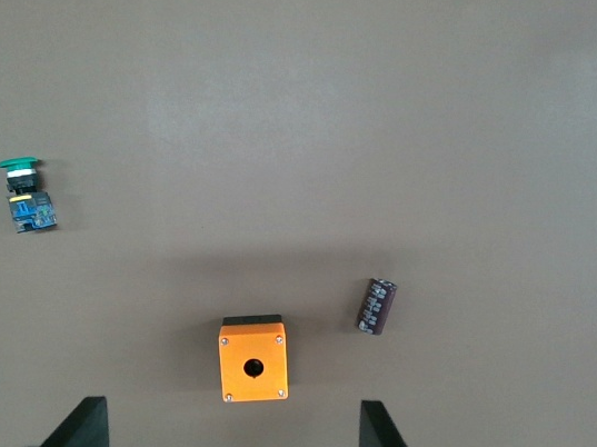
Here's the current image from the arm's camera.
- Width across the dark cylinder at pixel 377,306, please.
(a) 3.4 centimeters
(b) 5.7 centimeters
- a
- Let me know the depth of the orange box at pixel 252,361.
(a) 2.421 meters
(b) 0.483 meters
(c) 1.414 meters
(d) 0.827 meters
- b
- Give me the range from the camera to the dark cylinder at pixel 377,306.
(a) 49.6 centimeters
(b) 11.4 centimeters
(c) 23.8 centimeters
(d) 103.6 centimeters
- a
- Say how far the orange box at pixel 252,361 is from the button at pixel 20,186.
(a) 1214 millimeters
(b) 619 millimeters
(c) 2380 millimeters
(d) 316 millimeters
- d
